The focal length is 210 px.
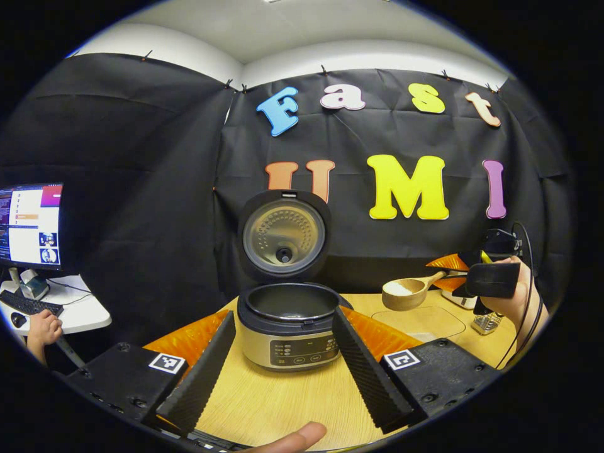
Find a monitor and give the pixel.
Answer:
(25, 225)

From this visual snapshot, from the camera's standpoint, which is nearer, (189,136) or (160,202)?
(160,202)

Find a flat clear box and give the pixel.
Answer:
(418, 321)

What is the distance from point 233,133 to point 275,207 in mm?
803

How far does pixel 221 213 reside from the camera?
898 millimetres

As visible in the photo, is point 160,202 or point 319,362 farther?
point 160,202

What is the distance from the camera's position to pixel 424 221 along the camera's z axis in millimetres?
661

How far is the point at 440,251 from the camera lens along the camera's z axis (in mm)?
639

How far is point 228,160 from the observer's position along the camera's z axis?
90.9 cm

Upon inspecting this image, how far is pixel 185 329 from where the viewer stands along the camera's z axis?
0.09 m

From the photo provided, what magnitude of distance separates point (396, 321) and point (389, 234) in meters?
0.37

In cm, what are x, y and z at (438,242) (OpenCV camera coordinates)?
(53.0, 6.8, 64.0)

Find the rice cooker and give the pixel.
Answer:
[289, 336]

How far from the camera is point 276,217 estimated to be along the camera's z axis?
0.44 metres

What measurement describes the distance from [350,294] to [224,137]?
1.07 m

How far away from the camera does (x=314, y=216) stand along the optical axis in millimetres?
450

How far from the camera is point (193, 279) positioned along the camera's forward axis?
799mm

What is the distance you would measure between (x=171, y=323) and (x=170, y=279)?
9.88 inches

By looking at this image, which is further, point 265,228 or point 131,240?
point 131,240

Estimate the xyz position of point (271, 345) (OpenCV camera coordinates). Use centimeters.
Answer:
(-4.2, 20.7, 25.2)

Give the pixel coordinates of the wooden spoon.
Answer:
(408, 293)
